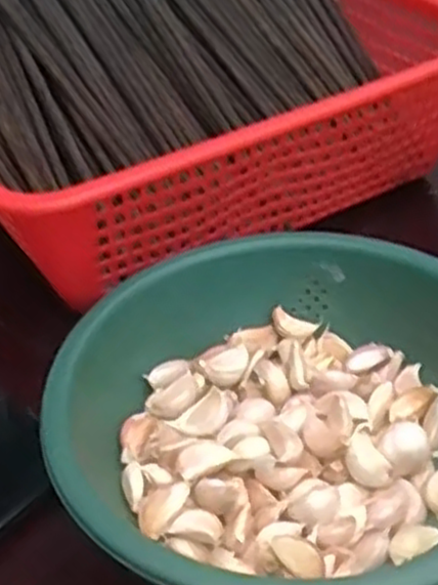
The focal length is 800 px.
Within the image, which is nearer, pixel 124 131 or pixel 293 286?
pixel 293 286

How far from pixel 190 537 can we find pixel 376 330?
16.4 cm

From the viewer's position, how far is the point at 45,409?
0.36 metres

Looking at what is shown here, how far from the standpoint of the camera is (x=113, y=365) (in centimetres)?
41.0

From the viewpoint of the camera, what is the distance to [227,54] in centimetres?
61.1

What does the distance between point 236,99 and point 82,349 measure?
277 millimetres

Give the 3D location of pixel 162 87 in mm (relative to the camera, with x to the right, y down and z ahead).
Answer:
(-40, -143, 589)

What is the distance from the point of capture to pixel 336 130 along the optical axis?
0.50m

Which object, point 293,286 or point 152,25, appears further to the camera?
point 152,25

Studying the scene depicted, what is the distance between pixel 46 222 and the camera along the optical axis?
47.1 cm

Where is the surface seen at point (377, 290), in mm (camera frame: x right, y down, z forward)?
(86, -1, 437)

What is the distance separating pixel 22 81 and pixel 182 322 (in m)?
0.23

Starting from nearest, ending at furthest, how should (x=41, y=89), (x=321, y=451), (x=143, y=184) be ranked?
(x=321, y=451) < (x=143, y=184) < (x=41, y=89)

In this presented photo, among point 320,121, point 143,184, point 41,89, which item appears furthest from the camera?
point 41,89

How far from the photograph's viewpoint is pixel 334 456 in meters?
0.38

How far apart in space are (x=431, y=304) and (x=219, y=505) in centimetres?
15.2

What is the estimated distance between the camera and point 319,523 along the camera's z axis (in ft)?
1.17

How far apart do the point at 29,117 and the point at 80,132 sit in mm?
35

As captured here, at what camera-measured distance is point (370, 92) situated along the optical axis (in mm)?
488

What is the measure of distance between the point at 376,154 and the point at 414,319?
15.7 cm

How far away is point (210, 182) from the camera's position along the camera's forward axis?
472 mm

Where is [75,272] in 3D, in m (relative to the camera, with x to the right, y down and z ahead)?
(-0.086, -0.012, 0.489)

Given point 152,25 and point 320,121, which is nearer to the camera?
point 320,121
